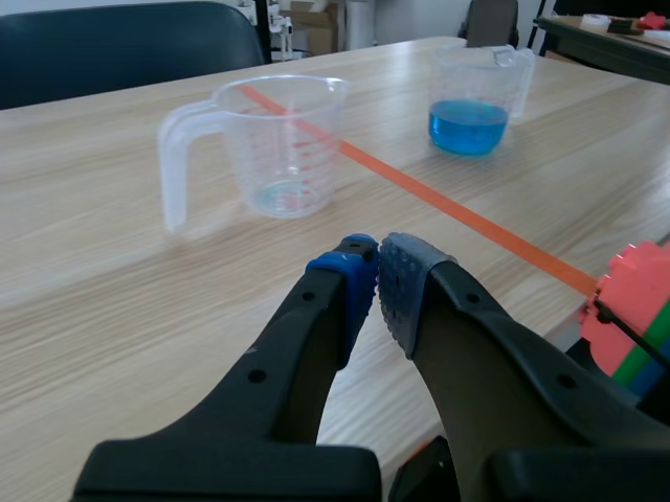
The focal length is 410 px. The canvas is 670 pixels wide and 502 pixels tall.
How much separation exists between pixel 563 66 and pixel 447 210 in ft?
1.83

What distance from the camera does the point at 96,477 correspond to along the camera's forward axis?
4.2 cm

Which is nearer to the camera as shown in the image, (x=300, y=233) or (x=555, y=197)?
(x=300, y=233)

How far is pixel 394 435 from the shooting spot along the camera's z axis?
0.18 meters

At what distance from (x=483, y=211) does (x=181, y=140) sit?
9.08 inches

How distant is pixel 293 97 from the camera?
31.9 centimetres

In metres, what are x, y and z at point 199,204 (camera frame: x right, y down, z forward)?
(-0.113, -0.044, 0.333)

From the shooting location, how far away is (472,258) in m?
0.28

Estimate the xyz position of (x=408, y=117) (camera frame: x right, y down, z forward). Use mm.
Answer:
(84, -170, 494)

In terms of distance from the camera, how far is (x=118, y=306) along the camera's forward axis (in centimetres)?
24.1

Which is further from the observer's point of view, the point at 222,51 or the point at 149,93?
the point at 222,51

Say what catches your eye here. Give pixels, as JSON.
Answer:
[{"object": "clear cup", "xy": [284, 146]}]

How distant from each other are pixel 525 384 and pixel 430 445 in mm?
158

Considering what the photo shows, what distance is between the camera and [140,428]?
18.4cm

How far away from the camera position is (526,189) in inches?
14.21

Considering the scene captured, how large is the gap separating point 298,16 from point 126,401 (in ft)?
8.45

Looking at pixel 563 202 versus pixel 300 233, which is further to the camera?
pixel 563 202

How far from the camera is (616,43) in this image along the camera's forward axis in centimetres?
84.8
